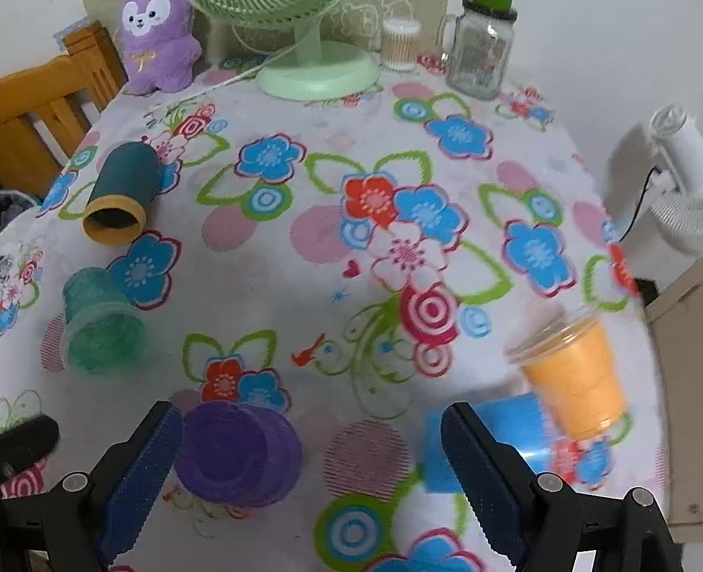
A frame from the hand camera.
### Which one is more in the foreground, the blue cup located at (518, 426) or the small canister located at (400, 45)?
the blue cup

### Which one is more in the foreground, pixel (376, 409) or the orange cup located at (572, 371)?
the orange cup located at (572, 371)

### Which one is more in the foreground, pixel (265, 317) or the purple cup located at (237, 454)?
the purple cup located at (237, 454)

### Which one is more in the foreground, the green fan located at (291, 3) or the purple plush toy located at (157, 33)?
the green fan

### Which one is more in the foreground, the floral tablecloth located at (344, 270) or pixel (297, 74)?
the floral tablecloth located at (344, 270)

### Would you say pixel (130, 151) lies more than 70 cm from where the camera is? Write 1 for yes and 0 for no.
0

